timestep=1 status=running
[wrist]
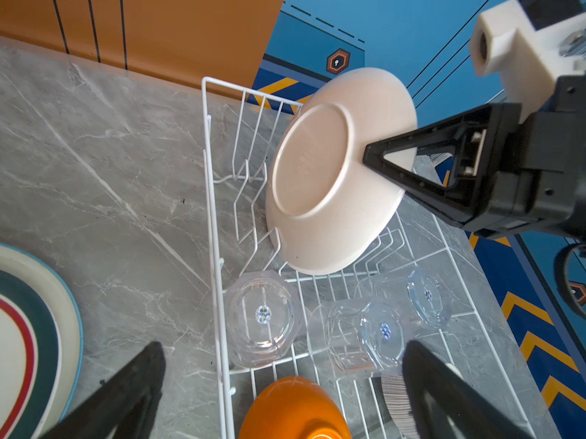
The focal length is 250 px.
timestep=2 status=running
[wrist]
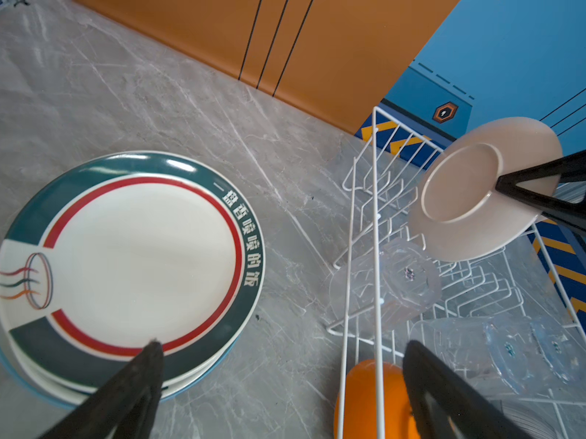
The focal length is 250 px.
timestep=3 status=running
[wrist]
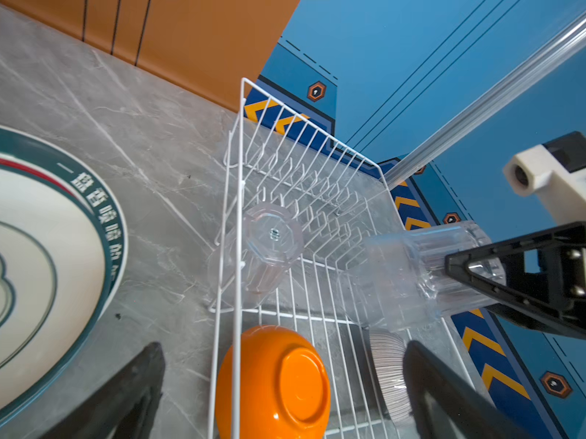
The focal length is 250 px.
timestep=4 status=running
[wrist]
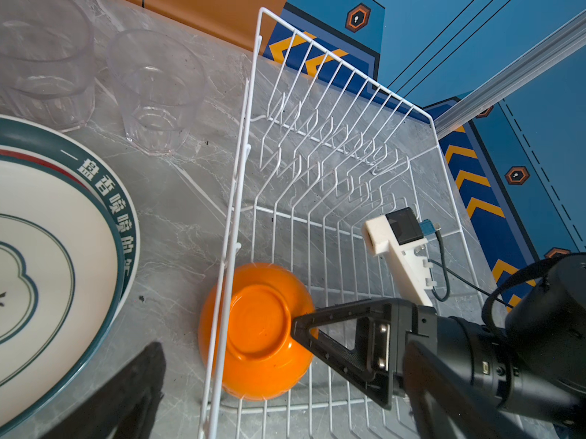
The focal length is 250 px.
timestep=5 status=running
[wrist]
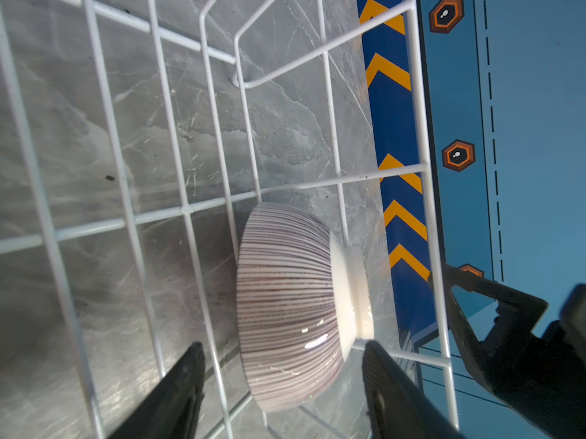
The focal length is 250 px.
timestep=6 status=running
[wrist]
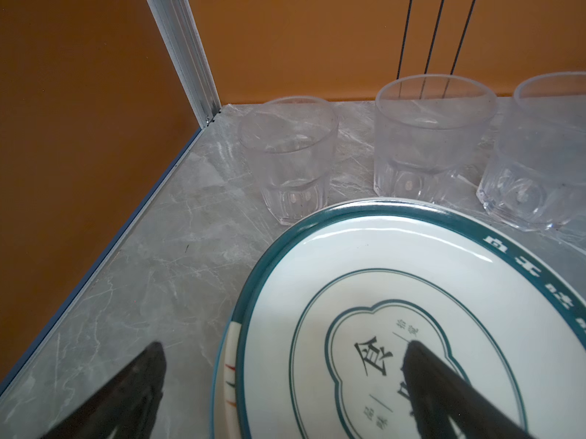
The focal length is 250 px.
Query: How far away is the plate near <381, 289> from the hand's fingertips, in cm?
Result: 10 cm.
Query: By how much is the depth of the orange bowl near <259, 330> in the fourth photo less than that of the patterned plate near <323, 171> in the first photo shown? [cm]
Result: 3 cm.
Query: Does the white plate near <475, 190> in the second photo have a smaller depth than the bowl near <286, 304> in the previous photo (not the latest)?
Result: No.
